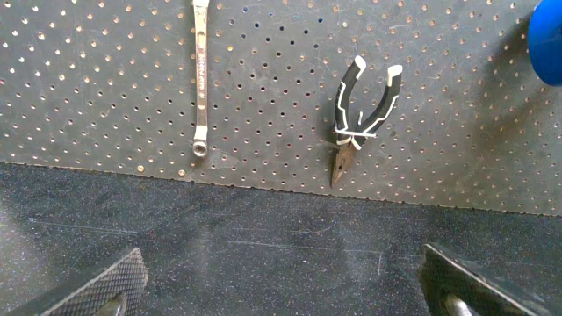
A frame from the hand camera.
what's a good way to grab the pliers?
by the handles, keeping clear of the pointed jaws
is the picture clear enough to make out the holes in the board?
yes, the holes show up clearly across most of the board.
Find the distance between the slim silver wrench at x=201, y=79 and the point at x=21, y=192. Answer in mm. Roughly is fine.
240 millimeters.
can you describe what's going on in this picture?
a grey perforated board stands behind a dark, scratched surface, with a silver wrench and a pair of black-handled pliers against it. part of something blue pokes in at the top right. two gripper fingers show at the bottom corners.
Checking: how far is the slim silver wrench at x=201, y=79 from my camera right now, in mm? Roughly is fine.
308 millimeters.
